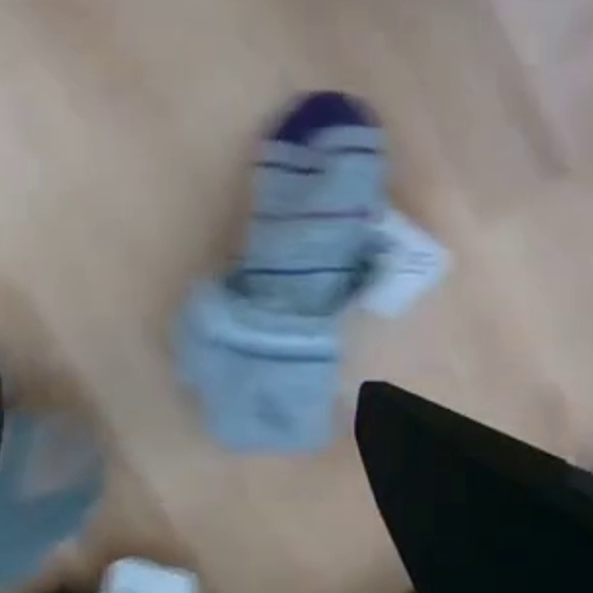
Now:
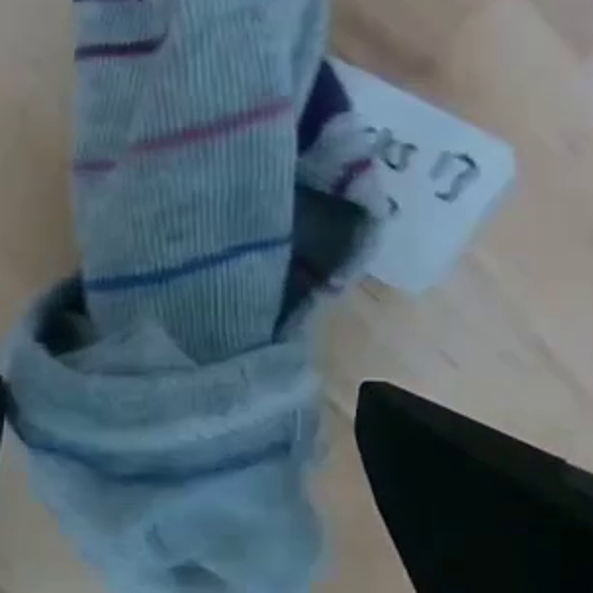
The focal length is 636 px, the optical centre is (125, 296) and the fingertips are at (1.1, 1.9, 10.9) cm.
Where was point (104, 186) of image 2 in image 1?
[275, 229]
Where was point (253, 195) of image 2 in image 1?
[342, 247]
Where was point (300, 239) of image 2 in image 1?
[355, 272]
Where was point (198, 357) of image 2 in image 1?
[298, 310]
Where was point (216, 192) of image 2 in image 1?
[326, 241]
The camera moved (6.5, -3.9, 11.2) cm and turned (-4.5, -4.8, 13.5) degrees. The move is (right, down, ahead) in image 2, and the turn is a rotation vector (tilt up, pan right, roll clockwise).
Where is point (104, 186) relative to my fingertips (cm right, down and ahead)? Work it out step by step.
Match in image 1: (275, 229)
Lens distortion: small
With the camera's turn undone = (275, 229) rotated by (4.5, 4.8, -13.5) degrees = (308, 135)
Shift in x = 308 - 104 = 204 px
Pixels from centre = 308 - 125 = 183 px
Depth = (focal length * move right - pixels from centre * move ahead) / shift = (636 * 6.5 - 183 * 11.2) / 204 = (4134 - 2049.6) / 204 = 2084.4 / 204 = 10.2 cm
Right of the camera = (x - centre x) * depth / focal length = (104 - 125) * 10.2 / 636 = -0.3 cm
Down from the camera = (y - centre y) * depth / focal length = (186 - 296) * 10.2 / 636 = -1.8 cm
From the fingertips = (right, down, depth) - fingertips = (-0.3, -1.8, 10.2) - (1.1, 1.9, 10.9) = (-1.4, -3.7, -0.7) cm
Is that point where the fingertips would close? no
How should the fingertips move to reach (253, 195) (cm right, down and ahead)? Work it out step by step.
Match in image 1: (342, 247)
Lens distortion: small
With the camera's turn undone = (342, 247) rotated by (4.5, 4.8, -13.5) degrees = (382, 136)
Shift in x = 382 - 253 = 129 px
Pixels from centre = 382 - 125 = 257 px
Depth = (focal length * move right - pixels from centre * move ahead) / shift = (636 * 6.5 - 257 * 11.2) / 129 = (4134 - 2878.4) / 129 = 1255.6 / 129 = 9.7 cm
Right of the camera = (x - centre x) * depth / focal length = (253 - 125) * 9.7 / 636 = 2.0 cm
Down from the camera = (y - centre y) * depth / focal length = (195 - 296) * 9.7 / 636 = -1.5 cm
From the fingertips = (right, down, depth) - fingertips = (2.0, -1.5, 9.7) - (1.1, 1.9, 10.9) = (0.9, -3.4, -1.2) cm
Is that point where the fingertips would close? no
